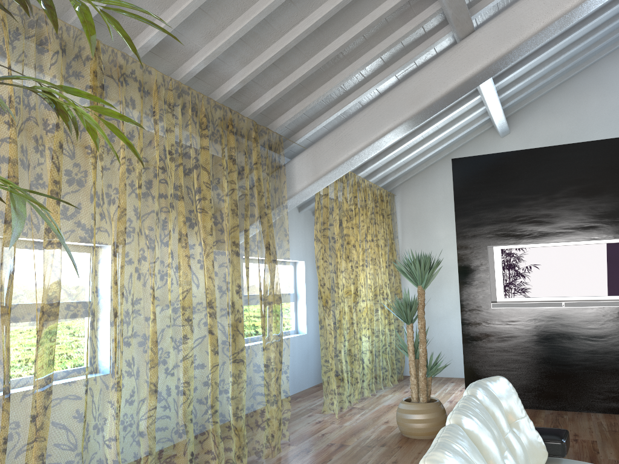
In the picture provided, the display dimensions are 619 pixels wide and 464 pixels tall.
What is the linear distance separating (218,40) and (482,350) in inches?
158

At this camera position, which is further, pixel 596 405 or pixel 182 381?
pixel 182 381

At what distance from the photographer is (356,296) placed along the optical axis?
14726mm

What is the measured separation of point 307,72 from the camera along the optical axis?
4.10m

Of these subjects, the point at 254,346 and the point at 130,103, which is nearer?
the point at 130,103

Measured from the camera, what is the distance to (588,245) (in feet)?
16.9

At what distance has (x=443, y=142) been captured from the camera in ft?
23.1

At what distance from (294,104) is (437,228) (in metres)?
3.65

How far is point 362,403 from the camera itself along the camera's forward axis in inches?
228

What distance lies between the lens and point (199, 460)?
713 cm

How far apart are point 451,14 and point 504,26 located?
1.76 feet

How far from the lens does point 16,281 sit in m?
7.01

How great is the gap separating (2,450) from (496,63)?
10111mm

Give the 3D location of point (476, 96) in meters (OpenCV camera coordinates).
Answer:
(1.88, -1.53, 6.05)

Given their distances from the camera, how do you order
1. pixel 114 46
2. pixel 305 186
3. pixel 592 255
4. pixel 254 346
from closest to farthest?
pixel 114 46, pixel 305 186, pixel 592 255, pixel 254 346

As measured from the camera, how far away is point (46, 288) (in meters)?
14.2

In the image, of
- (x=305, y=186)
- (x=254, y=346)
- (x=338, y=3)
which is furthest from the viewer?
(x=254, y=346)

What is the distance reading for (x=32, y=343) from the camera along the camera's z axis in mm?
6889

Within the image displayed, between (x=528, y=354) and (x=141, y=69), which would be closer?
(x=528, y=354)

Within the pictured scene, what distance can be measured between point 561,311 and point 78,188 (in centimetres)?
632

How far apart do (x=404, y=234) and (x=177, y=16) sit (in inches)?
207

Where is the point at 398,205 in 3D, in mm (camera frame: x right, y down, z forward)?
(1283, -390, 7764)

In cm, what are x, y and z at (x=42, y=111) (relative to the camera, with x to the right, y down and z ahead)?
(-359, -162, 720)
